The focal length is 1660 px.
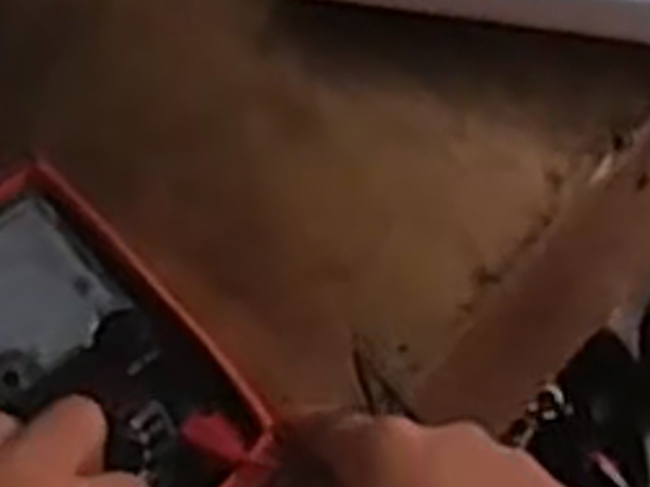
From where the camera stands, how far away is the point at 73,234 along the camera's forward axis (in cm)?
63.6

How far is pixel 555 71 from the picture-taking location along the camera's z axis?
0.672 meters

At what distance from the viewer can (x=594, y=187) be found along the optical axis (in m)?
0.647

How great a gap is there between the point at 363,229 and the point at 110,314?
0.106 metres

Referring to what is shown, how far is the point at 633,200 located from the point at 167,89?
0.654ft

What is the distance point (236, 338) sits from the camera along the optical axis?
632 millimetres

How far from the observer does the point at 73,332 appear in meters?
0.613

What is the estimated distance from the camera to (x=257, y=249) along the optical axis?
65.6 centimetres

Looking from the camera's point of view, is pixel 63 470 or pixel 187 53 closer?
pixel 63 470

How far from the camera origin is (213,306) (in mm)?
641

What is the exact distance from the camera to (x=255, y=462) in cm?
56.2

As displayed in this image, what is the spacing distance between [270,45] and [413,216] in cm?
10.9

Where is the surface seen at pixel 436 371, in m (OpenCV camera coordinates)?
(0.042, 0.049, 0.633)

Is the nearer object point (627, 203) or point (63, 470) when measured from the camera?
point (63, 470)

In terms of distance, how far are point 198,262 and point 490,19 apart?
15.3 centimetres

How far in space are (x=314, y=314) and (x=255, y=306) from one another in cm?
2.3

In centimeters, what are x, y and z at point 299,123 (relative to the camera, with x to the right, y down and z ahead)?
(-1.0, -4.9, 68.7)

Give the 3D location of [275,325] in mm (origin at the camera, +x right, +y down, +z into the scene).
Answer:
(-18, 31, 636)

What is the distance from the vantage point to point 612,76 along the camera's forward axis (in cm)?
66.1

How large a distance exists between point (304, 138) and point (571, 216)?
116mm
